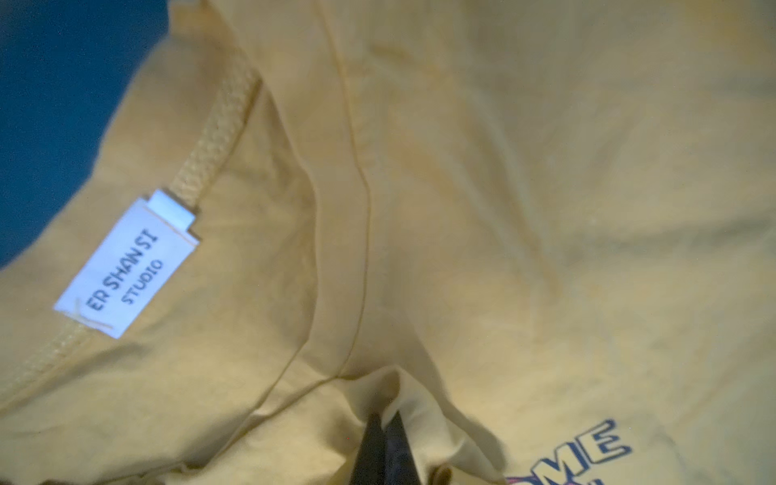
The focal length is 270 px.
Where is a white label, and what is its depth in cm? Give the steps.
Position in the image: (146, 246)
Opposite edges: (86, 325), (179, 205)
Span in pixels = √((179 − 86)² + (325 − 205)²) = 152 px
Real span ≈ 4.5 cm
Distance from the camera = focal length × real span ÷ span in pixels = 270 × 4.5 ÷ 152 = 8.0 cm
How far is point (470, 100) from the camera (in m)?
0.077
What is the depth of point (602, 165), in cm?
8.7
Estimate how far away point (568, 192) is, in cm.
8.8
